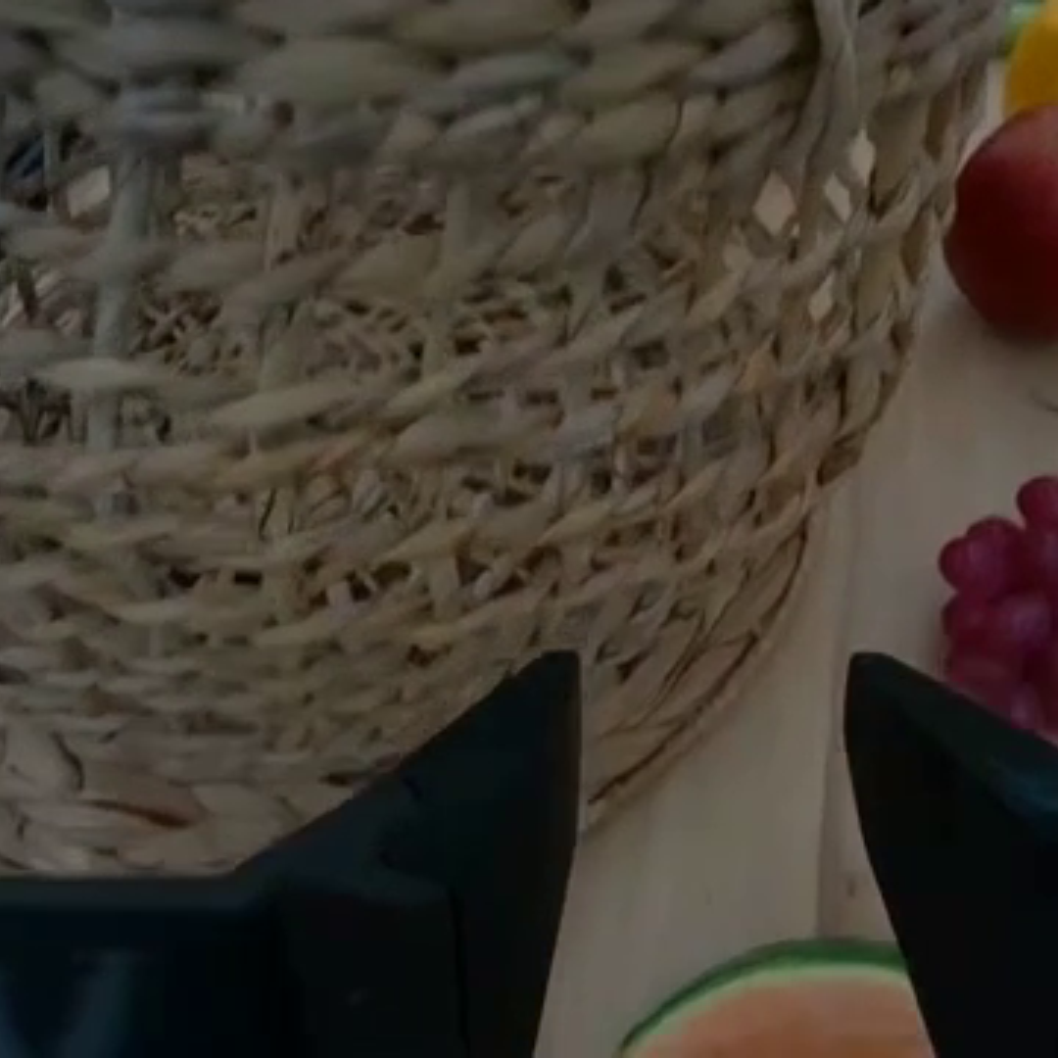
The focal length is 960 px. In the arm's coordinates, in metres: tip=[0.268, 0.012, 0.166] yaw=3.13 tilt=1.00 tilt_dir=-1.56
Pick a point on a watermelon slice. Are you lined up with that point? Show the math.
Watermelon slice: at (806, 1000)
Going straight down, the gripper lands at: (714, 988)
Offset right in the picture ≈ 0.021 m
Offset up in the picture ≈ -0.004 m
Picture right, in the arm's axes = (cos(yaw), sin(yaw)) = (cos(3.13), sin(3.13)) = (-1.000, 0.012)
Picture up, in the arm's axes = (-sin(yaw), cos(yaw)) = (-0.012, -1.000)
Move = offset right * picture right + offset up * picture up = 0.021 * (-1.000, 0.012) + (-0.004) * (-0.012, -1.000) = (-0.021, 0.004) m
Target = tip + move = (0.268, 0.012) + (-0.021, 0.004) = (0.247, 0.016) m
Distance to move = sqrt((-0.021)^2 + 0.004^2) = 0.021 m
Lined up (within 0.02 m)? 0.021 >= 0.02, so no
